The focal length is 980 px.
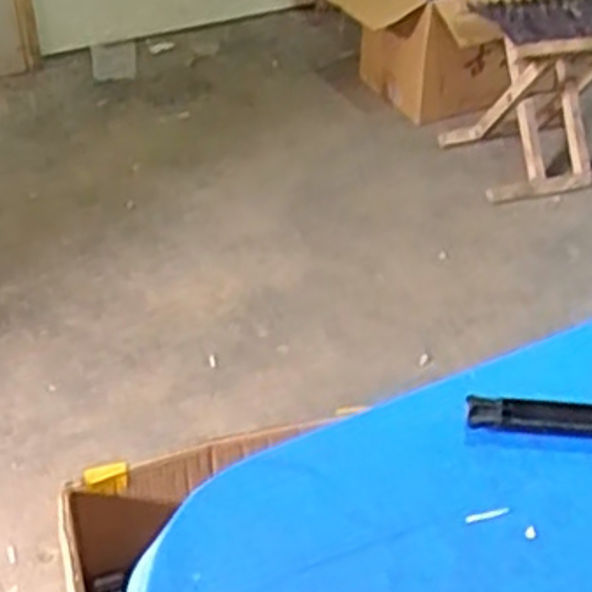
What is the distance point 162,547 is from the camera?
0.481 m

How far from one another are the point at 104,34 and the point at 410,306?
1111 millimetres

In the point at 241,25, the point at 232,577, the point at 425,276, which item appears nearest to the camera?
the point at 232,577

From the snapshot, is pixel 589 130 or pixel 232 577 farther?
pixel 589 130

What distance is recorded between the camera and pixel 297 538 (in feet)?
1.578

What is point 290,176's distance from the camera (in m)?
1.886

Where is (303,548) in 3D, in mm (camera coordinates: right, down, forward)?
(3, 123, 477)

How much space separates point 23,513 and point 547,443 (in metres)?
0.923

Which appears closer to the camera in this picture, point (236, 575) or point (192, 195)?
point (236, 575)

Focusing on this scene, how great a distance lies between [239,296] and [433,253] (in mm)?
346

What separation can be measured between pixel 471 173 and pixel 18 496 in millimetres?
1035

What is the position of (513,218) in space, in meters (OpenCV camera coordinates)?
(0.392, -0.139, 1.765)

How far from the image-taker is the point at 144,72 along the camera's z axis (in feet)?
7.033

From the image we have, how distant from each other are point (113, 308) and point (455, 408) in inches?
42.96

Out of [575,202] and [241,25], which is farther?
[241,25]

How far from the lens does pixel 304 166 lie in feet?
6.272

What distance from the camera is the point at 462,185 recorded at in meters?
1.845

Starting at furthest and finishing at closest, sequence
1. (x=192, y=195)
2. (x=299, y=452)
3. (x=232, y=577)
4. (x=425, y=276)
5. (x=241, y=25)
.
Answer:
(x=241, y=25) → (x=192, y=195) → (x=425, y=276) → (x=299, y=452) → (x=232, y=577)

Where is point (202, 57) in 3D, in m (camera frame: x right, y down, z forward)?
(-0.207, -0.532, 2.206)

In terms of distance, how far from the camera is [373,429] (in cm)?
53.6

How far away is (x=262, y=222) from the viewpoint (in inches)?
69.98

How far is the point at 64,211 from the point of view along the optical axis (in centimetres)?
180.3

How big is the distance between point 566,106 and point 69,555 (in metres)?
1.338
